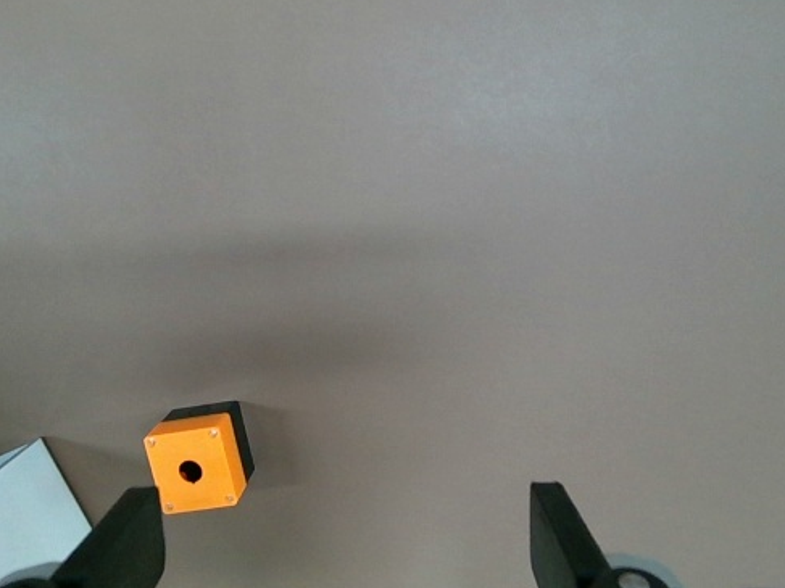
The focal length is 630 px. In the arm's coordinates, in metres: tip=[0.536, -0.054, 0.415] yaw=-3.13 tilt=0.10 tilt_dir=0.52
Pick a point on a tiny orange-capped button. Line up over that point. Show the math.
Tiny orange-capped button: pixel (199, 450)
Where the gripper would land: (410, 258)
Offset right in the picture ≈ -0.188 m
Offset up in the picture ≈ -0.165 m
Picture right, in the arm's axes = (cos(yaw), sin(yaw)) = (cos(-3.13), sin(-3.13)) = (-1.000, -0.012)
Picture up, in the arm's axes = (-sin(yaw), cos(yaw)) = (0.012, -1.000)
Move = offset right × picture right + offset up × picture up = -0.188 × (-1.000, -0.012) + (-0.165) × (0.012, -1.000) = (0.186, 0.167) m
Goal = tip + move = (0.536, -0.054) + (0.186, 0.167) = (0.722, 0.113) m
Length of the move = √(0.186² + 0.167²) = 0.250 m
Lined up before moving (within 0.02 m)? 0.250 ≥ 0.02, so no
